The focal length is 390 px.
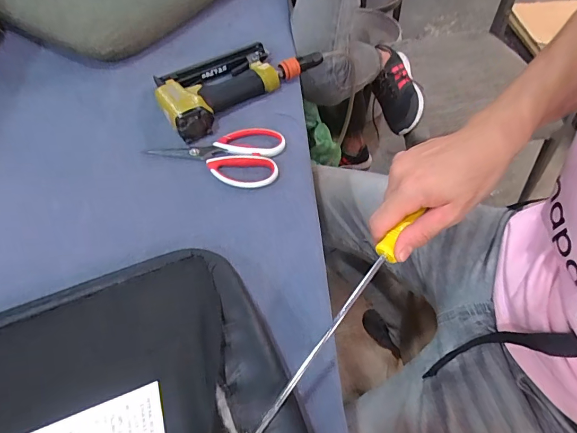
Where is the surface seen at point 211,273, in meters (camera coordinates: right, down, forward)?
(-0.077, 0.057, 0.404)

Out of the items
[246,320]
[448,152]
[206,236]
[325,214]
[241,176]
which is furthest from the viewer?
[325,214]

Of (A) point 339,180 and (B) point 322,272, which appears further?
(A) point 339,180

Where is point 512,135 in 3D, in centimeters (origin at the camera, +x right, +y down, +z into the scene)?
(19.1, -6.9, 31.9)

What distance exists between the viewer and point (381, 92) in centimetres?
98.2

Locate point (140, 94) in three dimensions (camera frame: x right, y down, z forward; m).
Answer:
(-0.228, -0.190, 0.634)

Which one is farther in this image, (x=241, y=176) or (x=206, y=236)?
(x=241, y=176)

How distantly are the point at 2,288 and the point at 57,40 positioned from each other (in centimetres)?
46.8

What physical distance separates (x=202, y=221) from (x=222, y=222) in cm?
2.7

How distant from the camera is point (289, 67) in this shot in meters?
0.615

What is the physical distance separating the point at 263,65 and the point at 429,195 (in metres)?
0.387

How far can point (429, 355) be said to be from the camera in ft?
1.606

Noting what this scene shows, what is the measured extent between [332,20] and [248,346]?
0.578 metres

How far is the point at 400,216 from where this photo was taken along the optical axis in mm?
343

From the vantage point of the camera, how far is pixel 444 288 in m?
0.506

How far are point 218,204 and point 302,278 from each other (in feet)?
0.482

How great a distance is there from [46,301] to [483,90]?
1008 millimetres

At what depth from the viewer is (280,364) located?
0.354 metres

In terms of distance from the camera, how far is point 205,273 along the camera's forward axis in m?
0.404

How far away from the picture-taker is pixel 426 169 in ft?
1.077

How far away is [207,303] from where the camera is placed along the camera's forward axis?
383 millimetres

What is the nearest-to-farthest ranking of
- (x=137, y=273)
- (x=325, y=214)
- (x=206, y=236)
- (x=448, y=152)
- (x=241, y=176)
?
(x=448, y=152), (x=137, y=273), (x=206, y=236), (x=241, y=176), (x=325, y=214)

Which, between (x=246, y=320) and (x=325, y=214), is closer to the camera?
(x=246, y=320)
